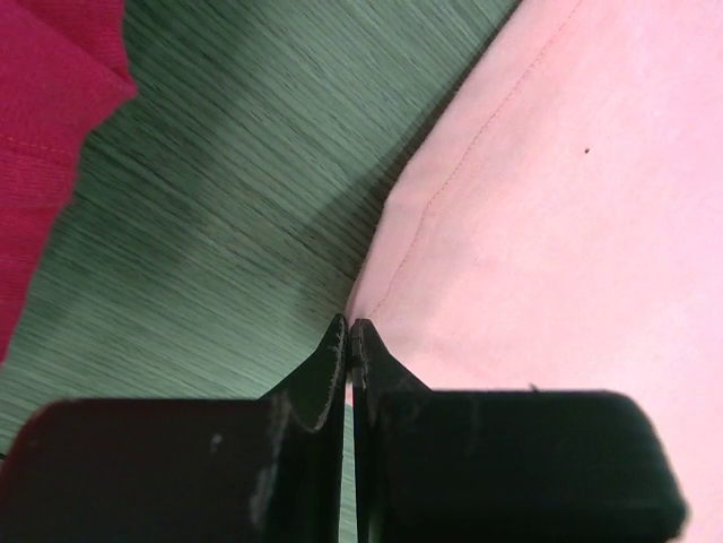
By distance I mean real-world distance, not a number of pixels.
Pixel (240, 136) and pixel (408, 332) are 98 mm apart.
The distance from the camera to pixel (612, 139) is 179 mm.
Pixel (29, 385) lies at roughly 155 mm from the camera.
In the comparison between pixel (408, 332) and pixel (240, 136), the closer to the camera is pixel (240, 136).
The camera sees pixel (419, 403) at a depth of 36 mm.
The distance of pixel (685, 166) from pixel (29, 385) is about 276 mm.
